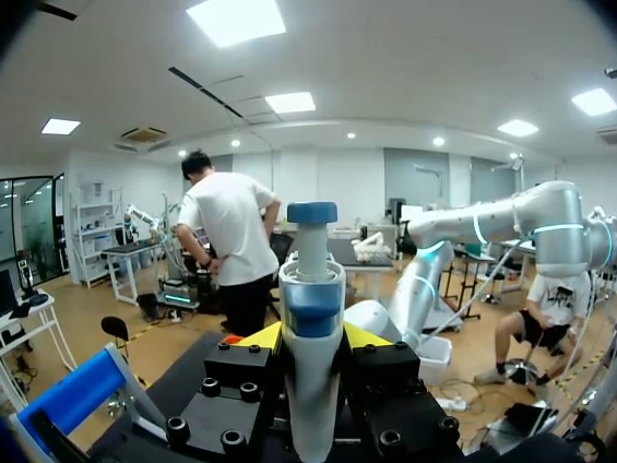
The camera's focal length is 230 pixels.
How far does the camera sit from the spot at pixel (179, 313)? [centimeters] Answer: about 228.8 centimeters
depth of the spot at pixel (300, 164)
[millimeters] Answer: about 5154 millimeters
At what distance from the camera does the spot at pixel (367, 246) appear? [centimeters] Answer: about 221.5 centimeters
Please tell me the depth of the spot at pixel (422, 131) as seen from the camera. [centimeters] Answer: about 359.7 centimeters
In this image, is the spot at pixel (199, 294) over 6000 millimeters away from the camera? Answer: no
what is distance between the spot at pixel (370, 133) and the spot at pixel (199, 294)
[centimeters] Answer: about 393.2 centimeters
